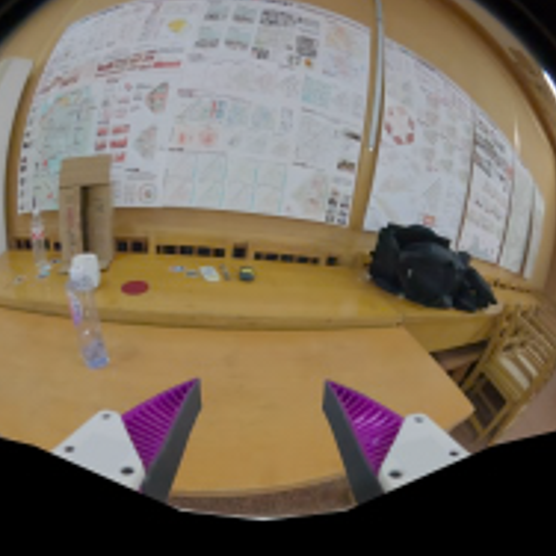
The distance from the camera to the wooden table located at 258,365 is 58.7 cm.
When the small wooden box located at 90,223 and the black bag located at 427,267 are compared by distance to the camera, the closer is the small wooden box.
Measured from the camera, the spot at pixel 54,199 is 79.1 cm away.
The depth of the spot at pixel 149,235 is 100.4 cm.
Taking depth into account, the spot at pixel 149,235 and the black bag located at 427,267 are 116.1 cm apart.
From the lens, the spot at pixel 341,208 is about 115.7 cm away.
